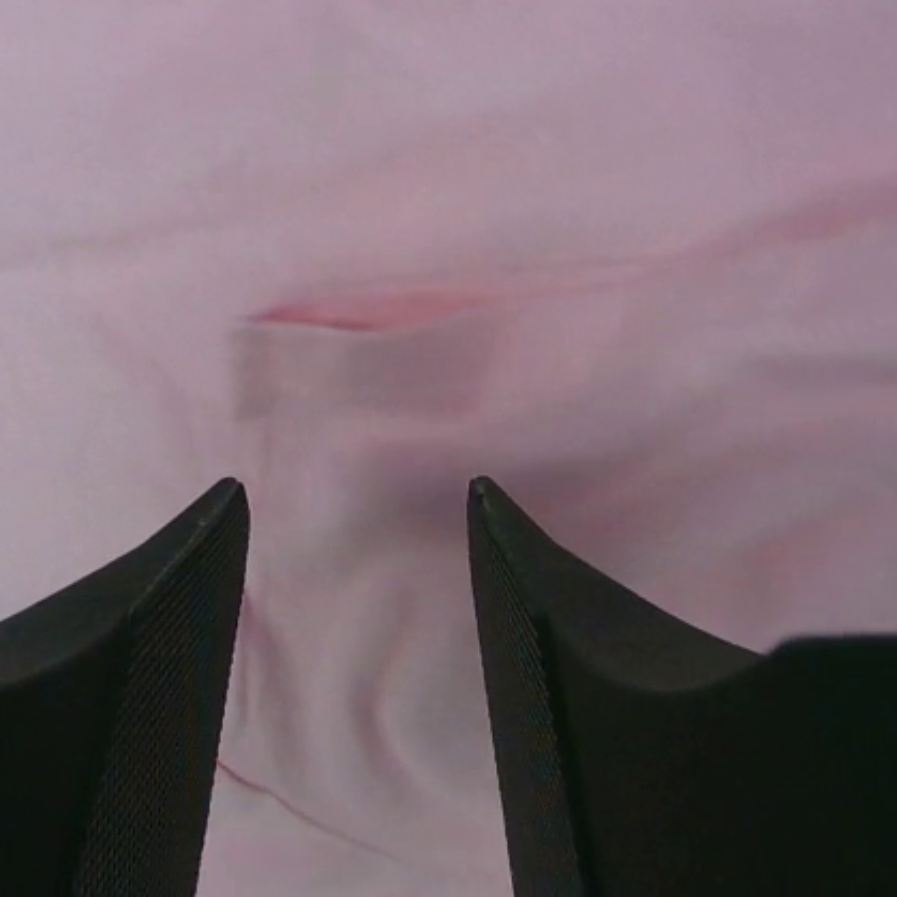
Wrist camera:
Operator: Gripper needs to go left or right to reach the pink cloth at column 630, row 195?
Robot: right
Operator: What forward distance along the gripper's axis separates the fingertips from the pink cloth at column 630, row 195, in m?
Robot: 0.061
